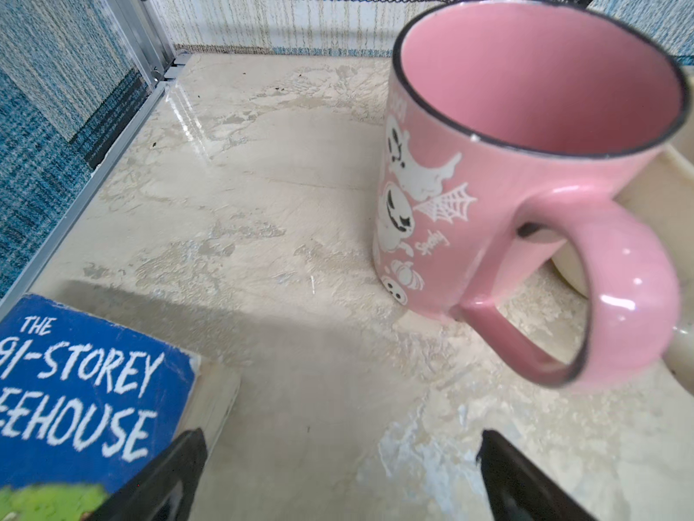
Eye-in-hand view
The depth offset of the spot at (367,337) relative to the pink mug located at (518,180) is 3.6 inches.
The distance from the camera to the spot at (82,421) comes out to 4.8 inches.
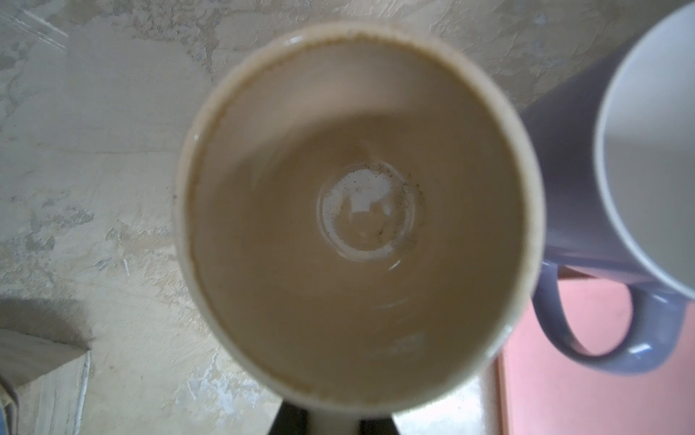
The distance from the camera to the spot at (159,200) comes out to 7.0 inches.
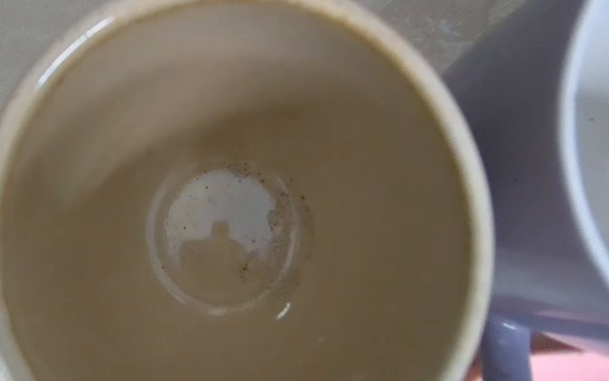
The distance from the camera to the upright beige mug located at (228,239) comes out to 5.6 inches.
